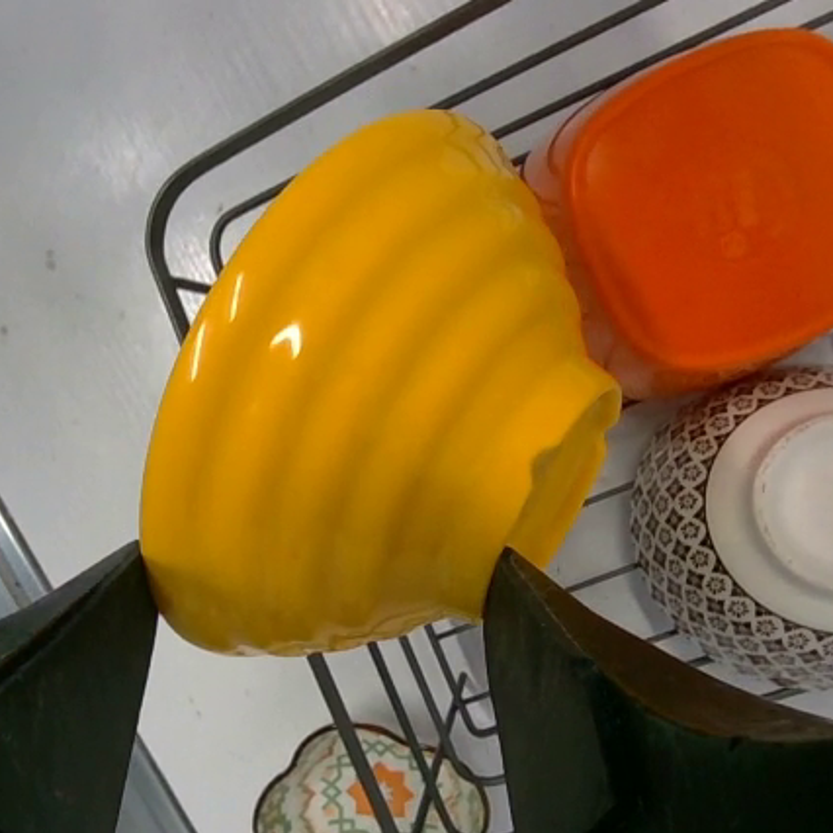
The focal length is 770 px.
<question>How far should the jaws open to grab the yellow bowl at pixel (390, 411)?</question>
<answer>87 mm</answer>
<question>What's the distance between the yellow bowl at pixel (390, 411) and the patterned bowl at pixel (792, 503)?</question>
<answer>161 mm</answer>
